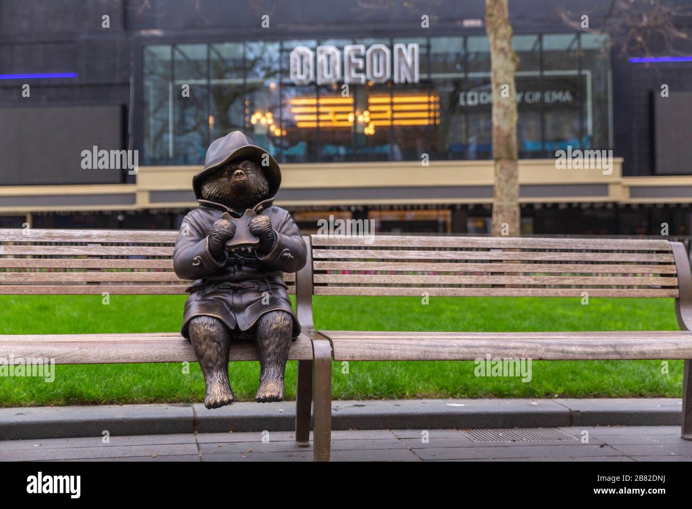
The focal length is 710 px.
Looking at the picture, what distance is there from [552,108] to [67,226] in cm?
1910

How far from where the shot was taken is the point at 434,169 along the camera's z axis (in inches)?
958

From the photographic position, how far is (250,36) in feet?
81.7

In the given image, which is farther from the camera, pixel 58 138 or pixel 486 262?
pixel 58 138

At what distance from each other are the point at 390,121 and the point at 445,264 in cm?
2086

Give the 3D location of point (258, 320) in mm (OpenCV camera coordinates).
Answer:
(-373, 282, 3033)

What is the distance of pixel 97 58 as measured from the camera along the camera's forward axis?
28.7 m

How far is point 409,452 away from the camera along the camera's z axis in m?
3.75

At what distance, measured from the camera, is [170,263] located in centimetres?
392

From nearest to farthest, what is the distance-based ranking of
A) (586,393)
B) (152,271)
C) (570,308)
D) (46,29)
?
1. (152,271)
2. (586,393)
3. (570,308)
4. (46,29)

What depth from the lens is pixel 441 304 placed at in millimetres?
8391

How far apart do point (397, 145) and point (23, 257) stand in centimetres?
2147

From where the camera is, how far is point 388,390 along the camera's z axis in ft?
15.3

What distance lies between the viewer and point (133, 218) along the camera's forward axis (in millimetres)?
27422

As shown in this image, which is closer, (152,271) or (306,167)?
(152,271)

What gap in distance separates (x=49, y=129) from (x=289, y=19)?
10.4 meters

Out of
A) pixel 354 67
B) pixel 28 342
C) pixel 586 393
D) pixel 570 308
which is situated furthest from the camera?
pixel 354 67

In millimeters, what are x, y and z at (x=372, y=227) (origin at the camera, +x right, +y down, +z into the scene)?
(931, -931, 24516)

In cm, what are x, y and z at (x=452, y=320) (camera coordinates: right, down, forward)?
(105, 66, 703)

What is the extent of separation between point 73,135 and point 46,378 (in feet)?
83.1

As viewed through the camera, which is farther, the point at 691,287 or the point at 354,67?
the point at 354,67

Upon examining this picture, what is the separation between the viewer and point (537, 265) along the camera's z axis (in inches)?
168
